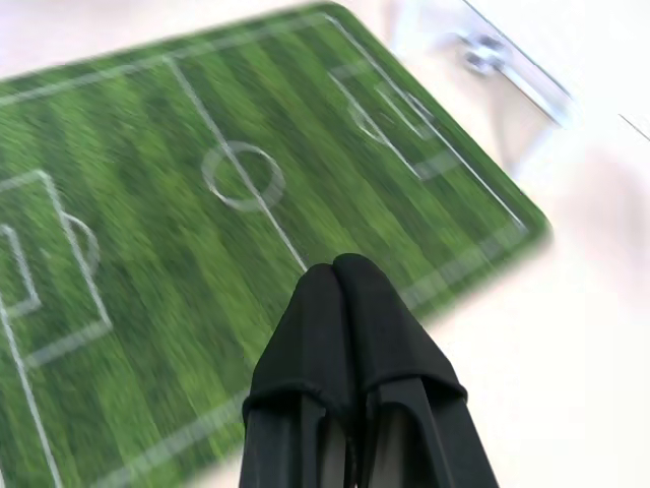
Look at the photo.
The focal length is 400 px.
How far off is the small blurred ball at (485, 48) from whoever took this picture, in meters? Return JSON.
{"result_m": 0.258}
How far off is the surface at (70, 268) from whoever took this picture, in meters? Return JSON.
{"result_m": 0.158}
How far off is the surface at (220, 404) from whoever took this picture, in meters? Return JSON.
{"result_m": 0.140}
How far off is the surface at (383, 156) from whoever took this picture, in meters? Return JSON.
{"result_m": 0.203}
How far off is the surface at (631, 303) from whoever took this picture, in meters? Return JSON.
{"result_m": 0.179}
